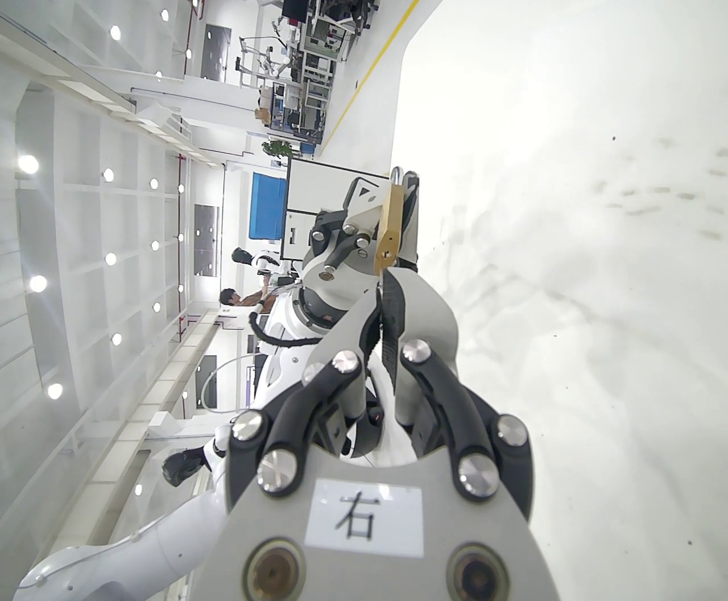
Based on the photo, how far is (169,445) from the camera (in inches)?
171.41

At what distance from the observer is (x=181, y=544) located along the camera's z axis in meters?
0.35

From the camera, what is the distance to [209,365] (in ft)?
20.08

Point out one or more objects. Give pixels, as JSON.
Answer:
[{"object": "brass lock", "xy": [389, 227]}]

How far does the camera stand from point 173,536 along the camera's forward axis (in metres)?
0.35
